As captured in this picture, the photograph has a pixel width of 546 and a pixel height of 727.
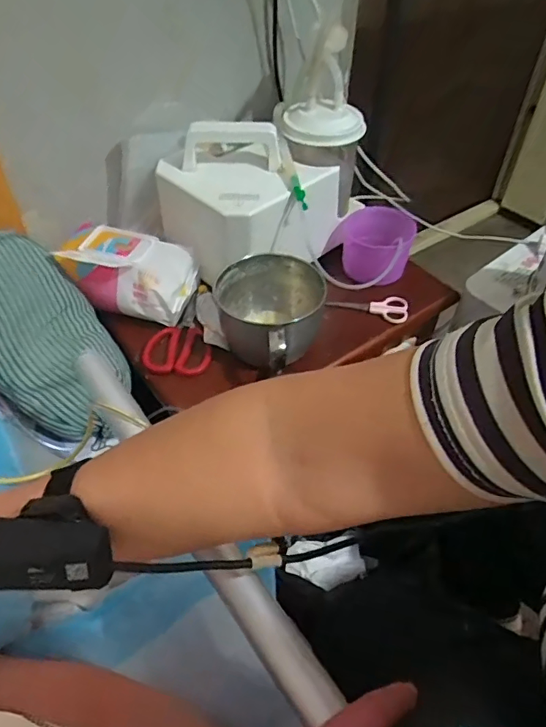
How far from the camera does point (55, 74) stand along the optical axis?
657 millimetres

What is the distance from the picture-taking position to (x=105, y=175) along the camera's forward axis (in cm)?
73.3

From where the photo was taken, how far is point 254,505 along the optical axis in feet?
0.915

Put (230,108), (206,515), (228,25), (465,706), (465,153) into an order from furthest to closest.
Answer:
1. (465,153)
2. (230,108)
3. (228,25)
4. (465,706)
5. (206,515)

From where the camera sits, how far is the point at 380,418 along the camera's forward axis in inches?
9.83

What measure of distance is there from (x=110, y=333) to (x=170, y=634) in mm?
374

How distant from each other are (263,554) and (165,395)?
388 millimetres

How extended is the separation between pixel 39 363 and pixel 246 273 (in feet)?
0.921

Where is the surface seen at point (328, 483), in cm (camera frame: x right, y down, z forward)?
(2.8, 6.1, 26.5)

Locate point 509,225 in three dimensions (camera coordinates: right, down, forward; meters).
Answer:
(0.526, -0.307, 1.154)

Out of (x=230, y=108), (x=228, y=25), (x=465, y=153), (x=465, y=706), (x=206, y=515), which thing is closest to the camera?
(x=206, y=515)

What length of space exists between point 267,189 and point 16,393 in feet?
1.316

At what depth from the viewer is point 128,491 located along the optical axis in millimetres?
291

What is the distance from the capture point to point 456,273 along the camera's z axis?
1.297m

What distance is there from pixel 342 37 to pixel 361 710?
664mm

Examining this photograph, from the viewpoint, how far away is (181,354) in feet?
2.259

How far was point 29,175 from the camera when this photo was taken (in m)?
0.699

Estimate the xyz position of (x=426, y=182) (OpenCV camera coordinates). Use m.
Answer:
(0.377, -0.445, 1.274)

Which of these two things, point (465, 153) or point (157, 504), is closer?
point (157, 504)

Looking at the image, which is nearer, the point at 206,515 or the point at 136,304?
the point at 206,515

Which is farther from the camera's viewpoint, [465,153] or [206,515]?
[465,153]

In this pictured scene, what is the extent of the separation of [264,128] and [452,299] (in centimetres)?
36.1

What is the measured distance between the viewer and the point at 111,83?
2.228 ft
